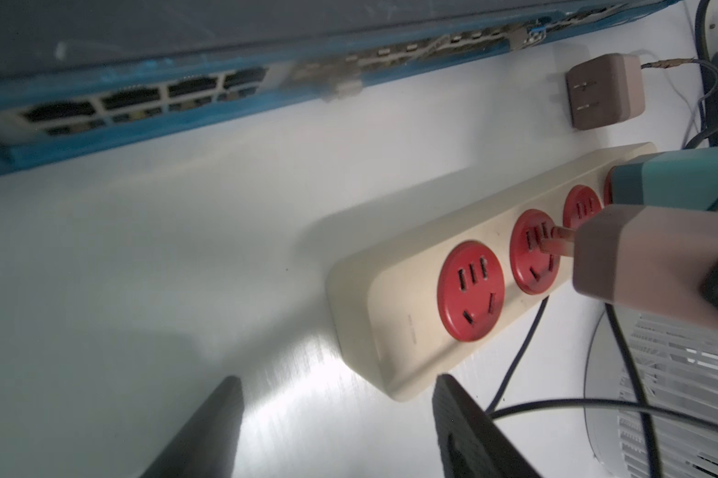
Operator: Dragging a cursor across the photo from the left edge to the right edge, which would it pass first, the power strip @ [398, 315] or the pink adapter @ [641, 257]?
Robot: The power strip
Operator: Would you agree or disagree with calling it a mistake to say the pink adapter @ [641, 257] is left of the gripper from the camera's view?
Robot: Agree
